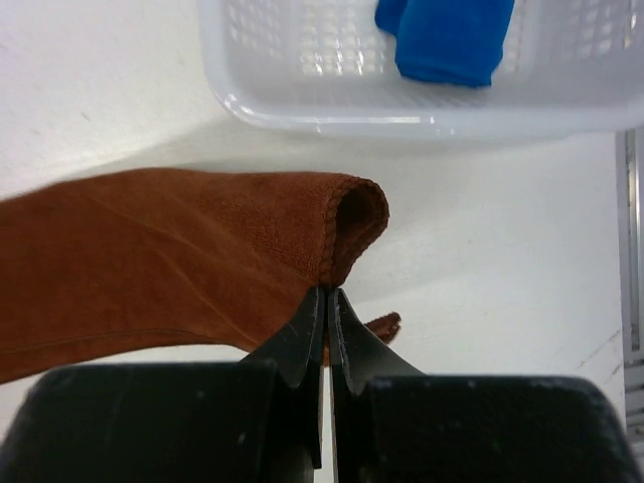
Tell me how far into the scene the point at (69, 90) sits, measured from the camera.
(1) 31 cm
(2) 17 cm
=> (1)
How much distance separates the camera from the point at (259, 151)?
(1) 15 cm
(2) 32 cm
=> (2)
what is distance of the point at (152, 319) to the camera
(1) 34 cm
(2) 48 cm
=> (1)
